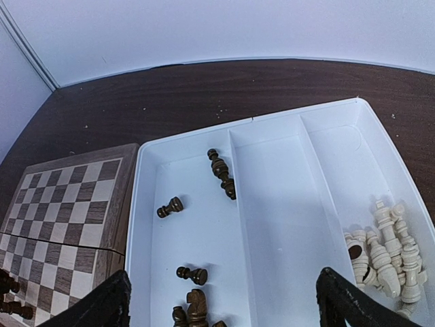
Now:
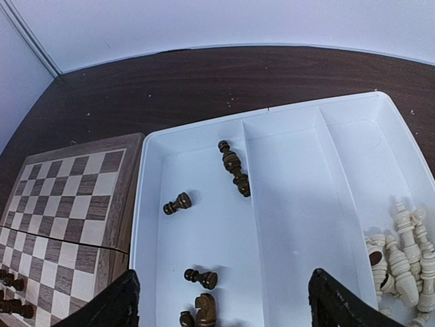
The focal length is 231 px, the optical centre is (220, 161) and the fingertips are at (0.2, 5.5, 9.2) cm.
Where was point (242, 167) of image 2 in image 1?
[229, 172]
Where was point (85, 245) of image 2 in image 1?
[84, 247]
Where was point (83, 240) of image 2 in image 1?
[82, 243]
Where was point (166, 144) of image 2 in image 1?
[160, 153]
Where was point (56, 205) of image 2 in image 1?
[56, 211]
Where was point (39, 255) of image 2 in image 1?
[40, 259]
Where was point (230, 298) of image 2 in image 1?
[220, 294]
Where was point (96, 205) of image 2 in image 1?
[95, 210]
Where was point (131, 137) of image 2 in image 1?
[127, 147]
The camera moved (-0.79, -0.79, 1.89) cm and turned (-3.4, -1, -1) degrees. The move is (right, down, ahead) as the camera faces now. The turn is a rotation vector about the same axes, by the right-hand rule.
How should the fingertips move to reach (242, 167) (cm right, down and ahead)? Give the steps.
In image 1: (229, 172)
Lens distortion: small
Without the rotation = (229, 172) rotated by (3.4, 1, 1) degrees = (233, 158)
Parallax in x = 233 - 242 = -9 px, too small to triangulate
Estimated depth ≈ 23.6 cm
Right of the camera = (x - centre x) × depth / focal length = (242 - 220) × 23.6 / 231 = 2.2 cm
Down from the camera = (y - centre y) × depth / focal length = (167 - 161) × 23.6 / 231 = 0.6 cm
From the fingertips = (right, down, depth) - fingertips = (2.2, 0.6, 23.6) - (0.2, 5.5, 9.2) = (2.0, -4.9, 14.4) cm
Between the fingers? no
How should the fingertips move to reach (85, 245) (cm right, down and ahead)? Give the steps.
In image 1: (84, 247)
Lens distortion: significant, but it mostly cancels in the depth
Without the rotation = (84, 247) rotated by (3.4, 1, 1) degrees = (91, 229)
Parallax in y = 229 - 245 = -16 px
Pixels from centre = 229 - 161 = 68 px
Depth = (focal length × move down - pixels from centre × move ahead) / parallax = (231 × (-0.79) - 68 × 1.89) / (-16) = (-182.49 - 128.52) / (-16) = -311.01 / (-16) = 19.4 cm
Right of the camera ≈ -13.6 cm
Down from the camera ≈ 8.4 cm
From the fingertips = (right, down, depth) - fingertips = (-13.6, 8.4, 19.4) - (0.2, 5.5, 9.2) = (-13.8, 2.9, 10.2) cm
Between the fingers? no
